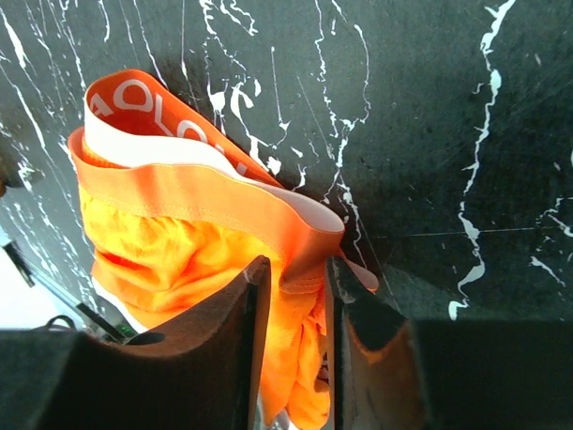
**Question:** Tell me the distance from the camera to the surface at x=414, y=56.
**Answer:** Somewhere near 10.3cm.

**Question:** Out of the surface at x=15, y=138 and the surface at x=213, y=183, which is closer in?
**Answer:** Closer: the surface at x=213, y=183

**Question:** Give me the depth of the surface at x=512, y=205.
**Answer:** Somewhere near 10.6cm.

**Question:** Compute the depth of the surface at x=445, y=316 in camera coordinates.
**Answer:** Around 14.4cm.

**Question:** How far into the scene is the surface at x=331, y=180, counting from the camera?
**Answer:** Estimated at 14.6cm.

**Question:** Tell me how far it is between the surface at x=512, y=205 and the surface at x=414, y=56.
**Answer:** It's about 4.8cm.

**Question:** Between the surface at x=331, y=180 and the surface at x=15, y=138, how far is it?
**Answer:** Estimated: 33.1cm.

